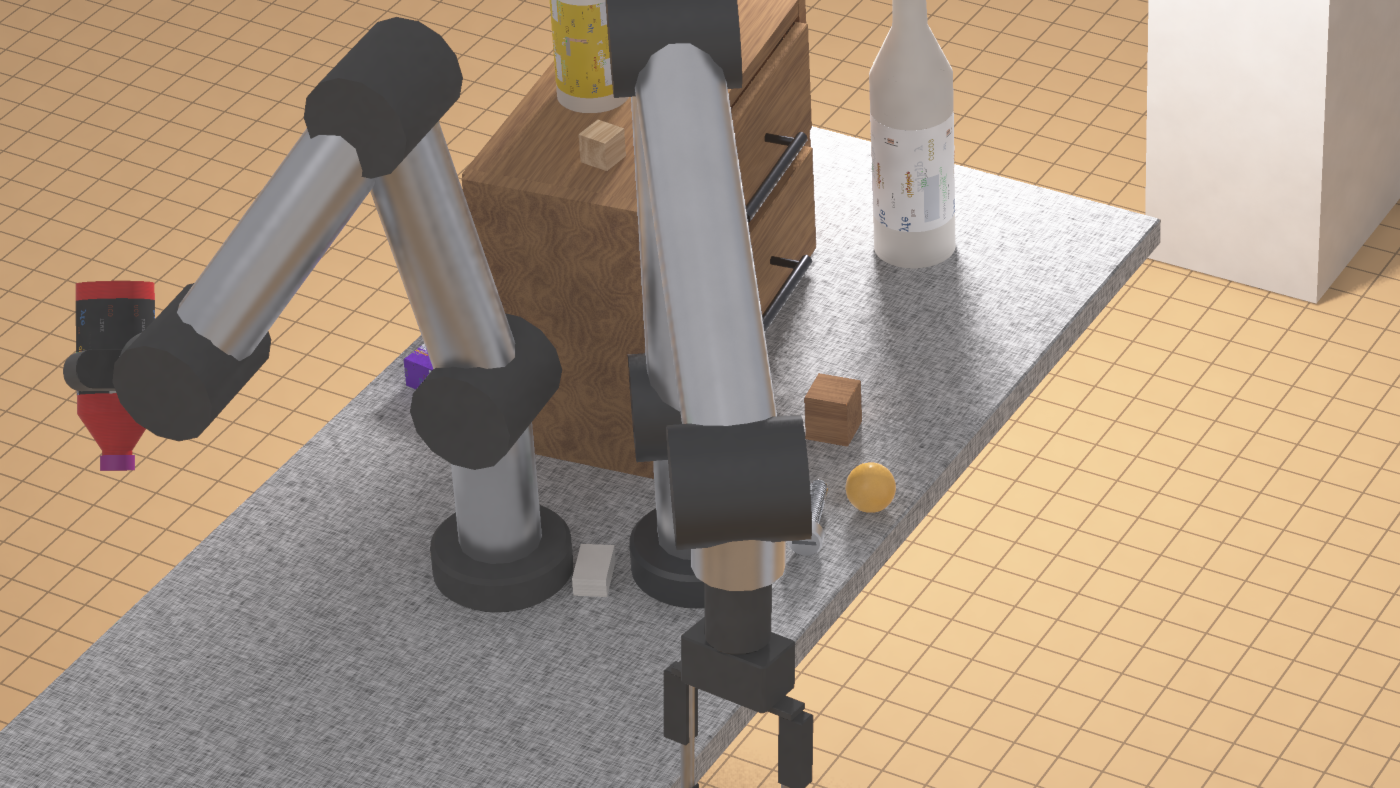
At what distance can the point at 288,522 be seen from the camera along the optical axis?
3.740 m

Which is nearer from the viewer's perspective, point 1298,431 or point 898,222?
point 898,222

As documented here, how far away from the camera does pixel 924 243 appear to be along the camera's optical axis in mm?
3996

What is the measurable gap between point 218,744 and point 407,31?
0.594 meters

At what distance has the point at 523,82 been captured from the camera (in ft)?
17.946

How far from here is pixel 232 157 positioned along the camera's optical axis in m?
5.359

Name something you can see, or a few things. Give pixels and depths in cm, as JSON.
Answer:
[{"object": "block", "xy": [602, 145], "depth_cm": 364.5}]

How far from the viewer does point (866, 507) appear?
3693 millimetres

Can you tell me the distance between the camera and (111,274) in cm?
516.0

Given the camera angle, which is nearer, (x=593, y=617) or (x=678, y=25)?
(x=678, y=25)

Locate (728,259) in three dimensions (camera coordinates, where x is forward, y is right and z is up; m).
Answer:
(3.118, 0.020, 0.096)

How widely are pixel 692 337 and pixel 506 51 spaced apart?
248.3 centimetres

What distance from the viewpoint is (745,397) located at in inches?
120.80

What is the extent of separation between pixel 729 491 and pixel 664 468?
54.1cm

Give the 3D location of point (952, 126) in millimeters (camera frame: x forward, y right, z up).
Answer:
(3952, 229, 243)

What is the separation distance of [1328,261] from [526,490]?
165.3 centimetres

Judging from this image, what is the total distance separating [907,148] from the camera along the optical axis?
3.935 meters
